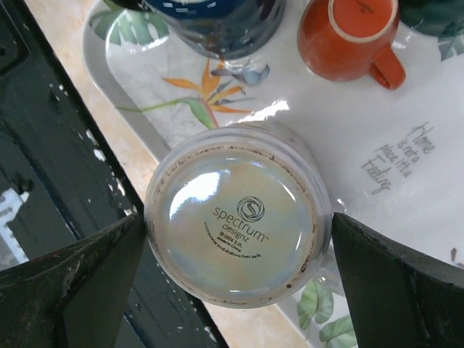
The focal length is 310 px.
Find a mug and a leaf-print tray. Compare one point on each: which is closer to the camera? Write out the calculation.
Mug: pixel (346, 27), depth ≈ 17.6 cm
Leaf-print tray: pixel (432, 151), depth ≈ 23.5 cm
Compare the depths: 17.6 < 23.5
Closer to the camera: mug
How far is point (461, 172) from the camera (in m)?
0.24
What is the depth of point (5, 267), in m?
0.29
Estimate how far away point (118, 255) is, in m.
0.12
